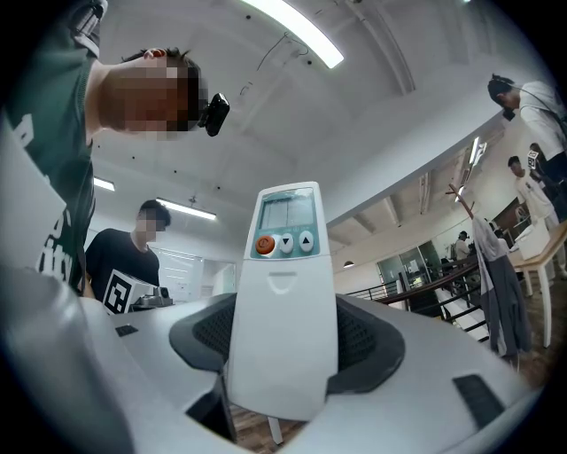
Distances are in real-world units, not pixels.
distance pixel 273,248 and pixel 391,159
Don't use digits. Seven feet.
distance pixel 202,265 and pixel 367,263
Don't use digits. Twenty-three feet.
distance pixel 350,191 and pixel 222,217
Don't use digits. Eleven feet.
What's the depth to pixel 222,217? Don't use digits. Thirteen feet.
What is the distance between the camera and pixel 253,183? Don't use digits. Ten feet.
Taking 7.1 feet as the threshold, is pixel 202,265 beyond it from the camera? Write 1 for yes and 0 for no. 1
Nearer to camera: pixel 273,248, or pixel 367,263? Pixel 273,248.
How far off is pixel 350,191 from whoever took this picture? Don't use digits. Six feet.
